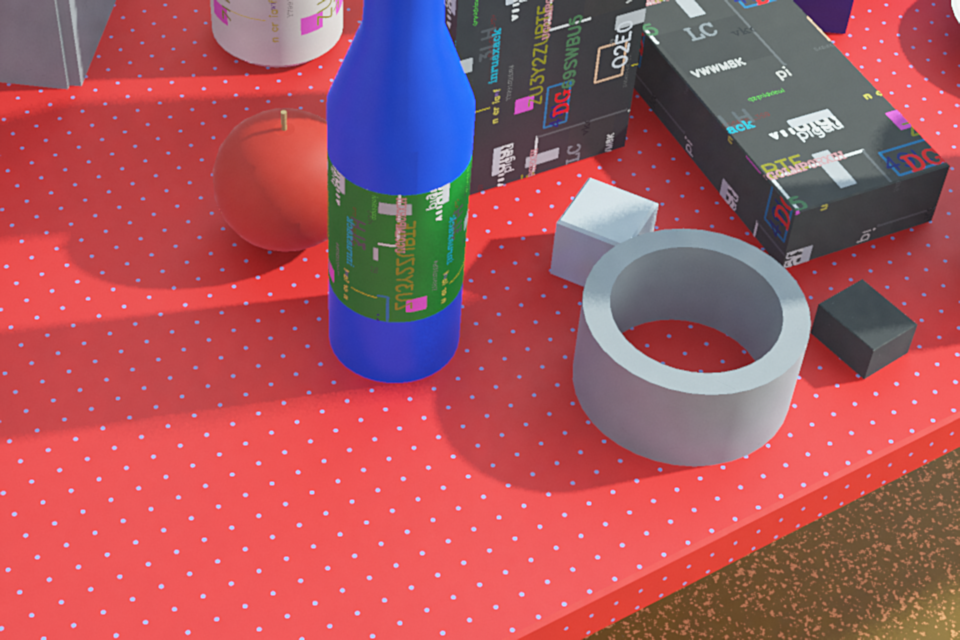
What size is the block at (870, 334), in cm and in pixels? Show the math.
Actual size ≈ 4.2 cm
Edges: (828, 298), (898, 358)
Size in pixels = sqrt((898 - 828)^2 + (358 - 298)^2) = 92 px
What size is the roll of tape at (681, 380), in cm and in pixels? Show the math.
Actual size ≈ 11.0 cm
Edges: (664, 462), (713, 232)
Size in pixels = sqrt((713 - 664)^2 + (462 - 232)^2) = 235 px
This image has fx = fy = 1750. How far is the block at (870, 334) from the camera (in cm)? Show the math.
Depth = focal length * actual size / size in pixels = 1750 * 4.2 / 92 = 79.9 cm
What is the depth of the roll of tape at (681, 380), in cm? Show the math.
Depth = focal length * actual size / size in pixels = 1750 * 11.0 / 235 = 81.9 cm
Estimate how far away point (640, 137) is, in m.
0.91
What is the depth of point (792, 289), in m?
0.78
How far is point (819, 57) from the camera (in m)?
0.91
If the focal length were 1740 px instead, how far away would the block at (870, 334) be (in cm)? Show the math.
Depth = focal length * actual size / size in pixels = 1740 * 4.2 / 92 = 79.4 cm
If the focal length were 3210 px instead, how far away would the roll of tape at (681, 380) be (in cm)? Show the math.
Depth = focal length * actual size / size in pixels = 3210 * 11.0 / 235 = 150.3 cm
